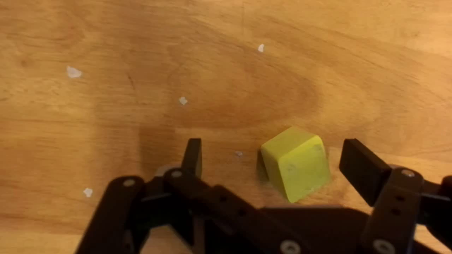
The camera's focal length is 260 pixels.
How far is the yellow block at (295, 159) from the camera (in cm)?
16.7
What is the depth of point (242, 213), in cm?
8.4
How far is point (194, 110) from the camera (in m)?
0.170
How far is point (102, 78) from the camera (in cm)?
15.8
